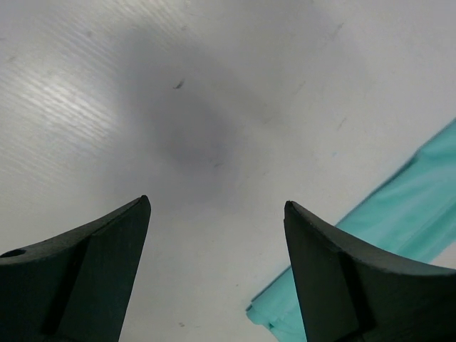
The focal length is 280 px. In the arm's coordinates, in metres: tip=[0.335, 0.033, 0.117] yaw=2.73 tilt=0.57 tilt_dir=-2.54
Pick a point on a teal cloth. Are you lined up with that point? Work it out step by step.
Teal cloth: at (406, 217)
Spot straight below the gripper: (181, 146)
Error right in the picture ≈ 0.271 m
Error up in the picture ≈ -0.110 m
Picture right, in the arm's axes = (cos(yaw), sin(yaw)) = (cos(2.73), sin(2.73)) = (-0.916, 0.400)
Picture up, in the arm's axes = (-sin(yaw), cos(yaw)) = (-0.400, -0.916)
Move = error right × picture right + error up × picture up = 0.271 × (-0.916, 0.400) + (-0.110) × (-0.400, -0.916) = (-0.204, 0.209) m
Target = tip + move = (0.335, 0.033) + (-0.204, 0.209) = (0.131, 0.242) m
Length of the move = √((-0.204)² + 0.209²) = 0.292 m
Lined up (within 0.02 m)? 0.292 ≥ 0.02, so no
